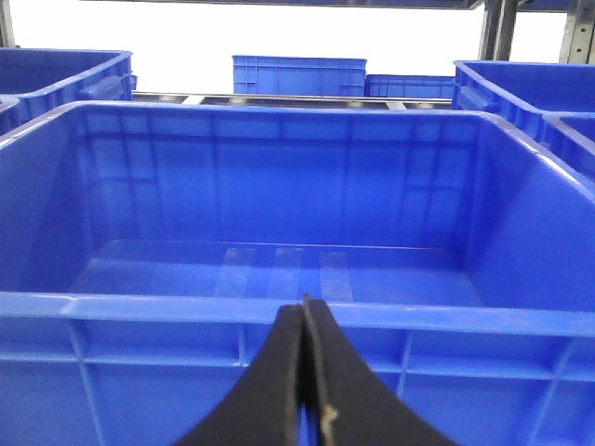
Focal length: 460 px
<question>i need the depth for the point at (x=499, y=318)
Use inches.</question>
<answer>7.2 in</answer>
<question>What is the range offset of the point at (x=63, y=274) behind the point at (x=387, y=349), in inches?</question>
<answer>9.7 in</answer>
<question>Between the point at (x=63, y=274) and the point at (x=75, y=226), how far is it, in inches?</question>
<answer>2.0 in</answer>
<question>For this image, determine the depth of the point at (x=177, y=151). Use inches.</question>
<answer>18.8 in</answer>
<question>Tell me the distance from the viewpoint to the point at (x=263, y=209). Use inches.</question>
<answer>20.0 in</answer>
<question>Can you estimate how far the point at (x=263, y=209) is from the point at (x=499, y=318), in inches?</question>
<answer>13.7 in</answer>
<question>Quick sanity check: the point at (x=75, y=226) more than 30 in out from the camera?</question>
<answer>no</answer>
<question>Where along the depth axis is the point at (x=425, y=302), counting from the camera, in inches?</question>
<answer>17.6 in</answer>
